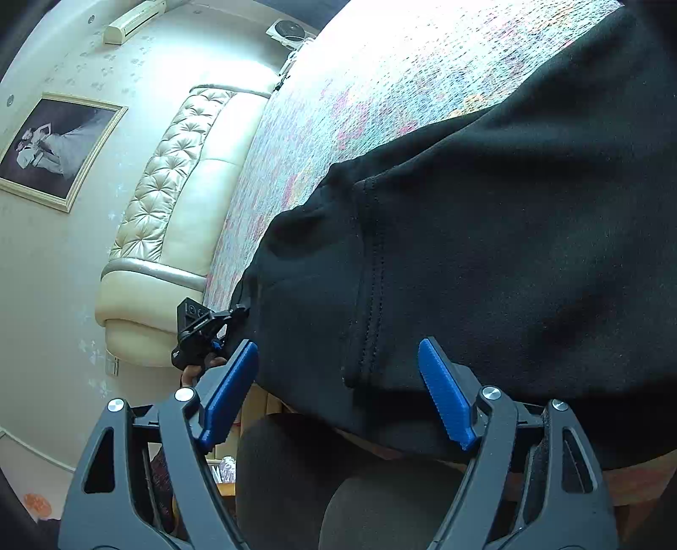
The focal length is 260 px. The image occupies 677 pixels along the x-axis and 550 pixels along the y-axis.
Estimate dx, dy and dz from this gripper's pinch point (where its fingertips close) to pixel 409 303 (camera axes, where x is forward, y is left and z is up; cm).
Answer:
(1.1, -3.9, 2.0)

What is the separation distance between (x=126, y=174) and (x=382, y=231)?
1.744 m

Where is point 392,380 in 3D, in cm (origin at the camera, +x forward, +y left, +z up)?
(13.0, -2.9, -5.7)

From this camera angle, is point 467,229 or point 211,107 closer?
point 467,229

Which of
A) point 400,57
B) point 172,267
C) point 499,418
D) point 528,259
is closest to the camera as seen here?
point 499,418

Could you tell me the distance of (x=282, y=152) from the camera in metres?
0.547

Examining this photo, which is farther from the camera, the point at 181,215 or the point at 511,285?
the point at 181,215

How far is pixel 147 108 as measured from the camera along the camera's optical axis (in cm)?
114.9

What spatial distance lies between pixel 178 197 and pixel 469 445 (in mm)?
1377

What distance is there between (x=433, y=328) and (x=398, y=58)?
315mm

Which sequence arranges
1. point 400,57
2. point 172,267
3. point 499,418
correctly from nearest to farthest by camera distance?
point 499,418, point 400,57, point 172,267

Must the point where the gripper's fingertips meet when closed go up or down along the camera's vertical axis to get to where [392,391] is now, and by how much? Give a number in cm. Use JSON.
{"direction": "down", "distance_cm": 2.8}

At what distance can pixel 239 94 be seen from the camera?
3.890 feet

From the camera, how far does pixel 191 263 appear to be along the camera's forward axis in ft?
3.500

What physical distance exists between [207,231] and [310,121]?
865mm

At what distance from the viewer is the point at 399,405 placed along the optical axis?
0.126 meters

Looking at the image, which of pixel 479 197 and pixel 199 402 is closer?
pixel 199 402

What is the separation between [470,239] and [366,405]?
0.113 metres

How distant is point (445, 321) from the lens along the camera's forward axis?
0.395 feet

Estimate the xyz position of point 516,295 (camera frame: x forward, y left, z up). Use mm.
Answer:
(93, -78, -9)

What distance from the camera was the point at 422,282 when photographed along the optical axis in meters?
0.137

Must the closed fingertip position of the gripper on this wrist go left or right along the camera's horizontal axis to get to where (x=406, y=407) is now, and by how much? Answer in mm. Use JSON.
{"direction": "right", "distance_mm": 36}

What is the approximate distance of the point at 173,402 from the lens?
6.3 centimetres

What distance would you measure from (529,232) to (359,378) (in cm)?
12.0

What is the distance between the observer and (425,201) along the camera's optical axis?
0.144m

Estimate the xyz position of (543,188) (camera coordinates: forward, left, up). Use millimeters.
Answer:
(90, -98, 41)

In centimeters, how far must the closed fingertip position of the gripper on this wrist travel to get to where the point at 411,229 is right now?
8.0
